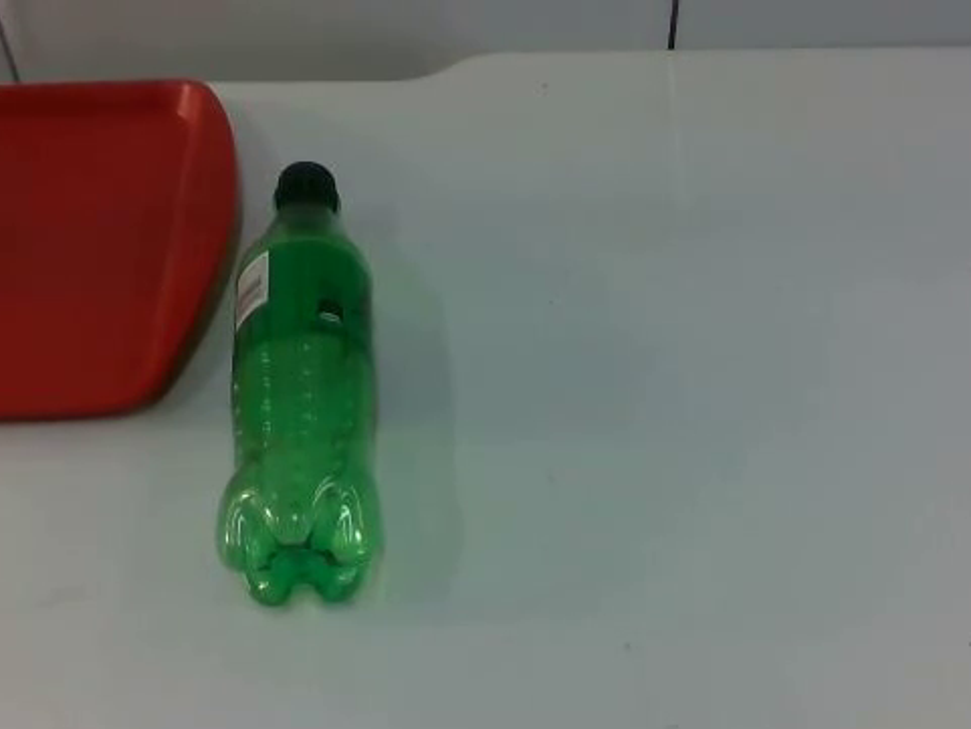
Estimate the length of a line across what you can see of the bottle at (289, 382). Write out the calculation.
Actual span ~ 5.7 cm
Opposite edges: (232, 385), (374, 380)
Span in the image = sqrt((374 - 232)**2 + (385 - 380)**2) = 142 px
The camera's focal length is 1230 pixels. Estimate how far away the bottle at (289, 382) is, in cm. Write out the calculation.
Distance = focal length * actual span / span in the image = 1230 * 5.7 / 142 = 49.4 cm
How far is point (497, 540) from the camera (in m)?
0.499
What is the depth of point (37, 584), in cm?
49.3
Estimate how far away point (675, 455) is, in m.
0.524
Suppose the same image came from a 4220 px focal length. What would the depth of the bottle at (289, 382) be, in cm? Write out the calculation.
Distance = focal length * actual span / span in the image = 4220 * 5.7 / 142 = 169.4 cm
